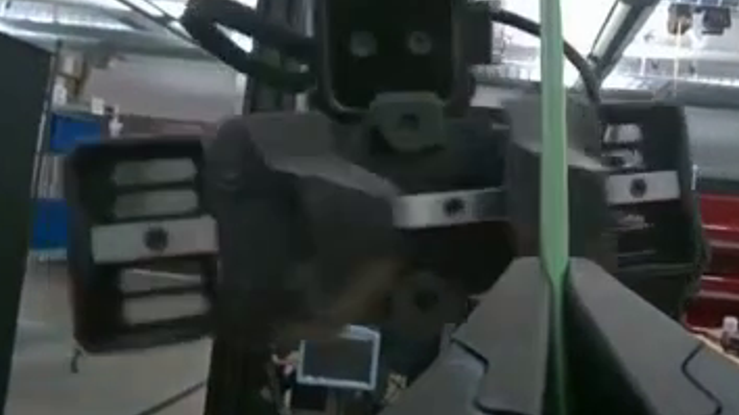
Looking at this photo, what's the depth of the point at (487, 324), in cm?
7.9 cm

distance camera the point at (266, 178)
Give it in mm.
180 mm

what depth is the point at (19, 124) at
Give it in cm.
280.0 cm

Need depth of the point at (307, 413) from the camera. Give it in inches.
108.5 in

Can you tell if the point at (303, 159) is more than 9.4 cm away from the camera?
Yes

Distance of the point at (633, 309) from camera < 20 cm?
Yes

